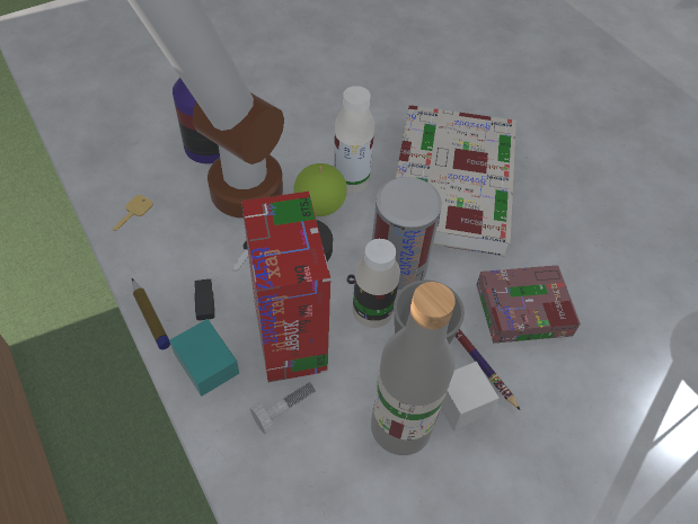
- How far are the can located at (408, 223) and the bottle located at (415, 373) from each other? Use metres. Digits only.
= 0.184
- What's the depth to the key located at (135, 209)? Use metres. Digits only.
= 0.824
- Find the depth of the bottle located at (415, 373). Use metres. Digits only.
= 0.542
